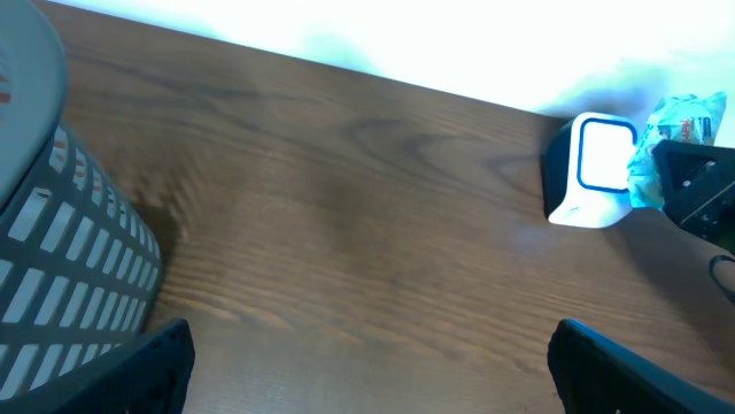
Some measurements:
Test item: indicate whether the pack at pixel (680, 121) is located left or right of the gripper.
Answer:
Right
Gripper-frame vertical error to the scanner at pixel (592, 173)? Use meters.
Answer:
0.081m down
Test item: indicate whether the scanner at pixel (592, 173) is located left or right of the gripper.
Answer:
Right
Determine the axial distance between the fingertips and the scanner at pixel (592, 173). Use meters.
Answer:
0.333m
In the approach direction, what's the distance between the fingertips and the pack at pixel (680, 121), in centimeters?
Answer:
26.5cm
